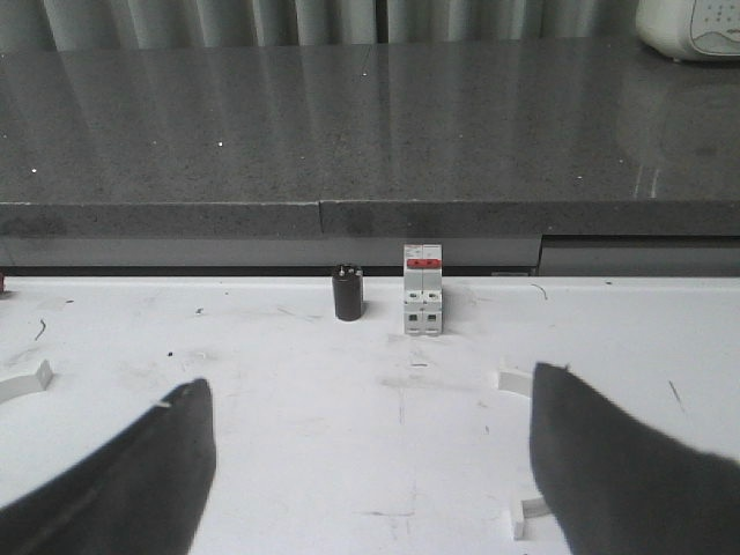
the breaker real width: 3.3 centimeters
the dark cylinder at [345, 274] physical width: 2.8 centimeters
the breaker maximum length: 8.3 centimeters
